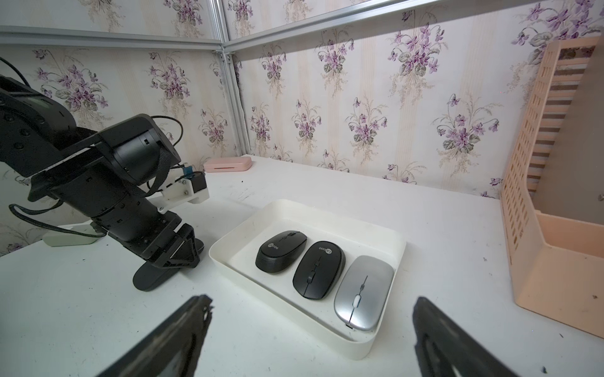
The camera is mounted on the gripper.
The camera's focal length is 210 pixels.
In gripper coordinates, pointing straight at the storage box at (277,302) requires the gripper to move down.
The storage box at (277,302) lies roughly 19.2 cm from the fingertips.
